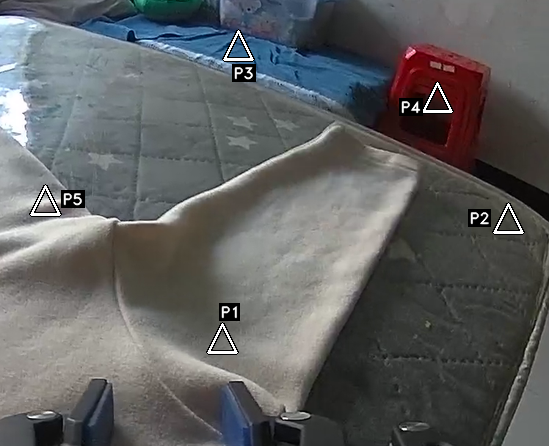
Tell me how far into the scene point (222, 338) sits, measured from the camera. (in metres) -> 0.211
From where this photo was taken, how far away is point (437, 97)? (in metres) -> 1.786
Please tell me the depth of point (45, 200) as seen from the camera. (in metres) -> 0.257
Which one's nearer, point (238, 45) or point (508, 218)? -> point (508, 218)
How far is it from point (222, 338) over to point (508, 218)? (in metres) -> 0.262
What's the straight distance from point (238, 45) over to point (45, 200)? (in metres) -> 1.771
